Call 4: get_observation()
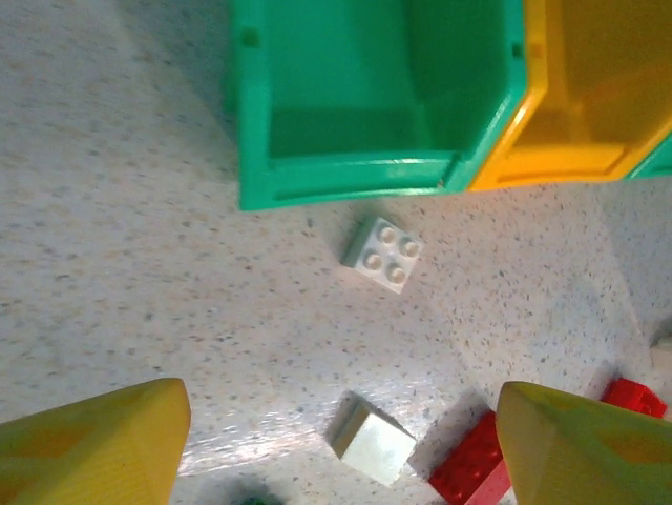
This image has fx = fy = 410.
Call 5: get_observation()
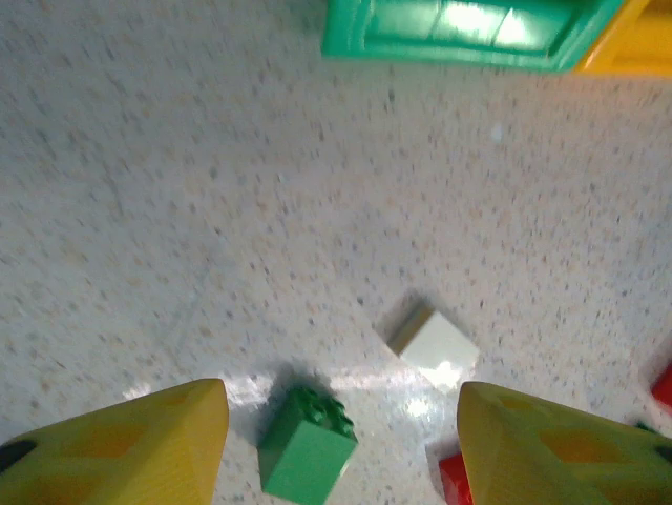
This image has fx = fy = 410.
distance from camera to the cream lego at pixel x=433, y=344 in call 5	8.4 inches
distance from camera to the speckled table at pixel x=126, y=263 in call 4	7.8 inches
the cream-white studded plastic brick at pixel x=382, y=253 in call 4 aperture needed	1.5 inches
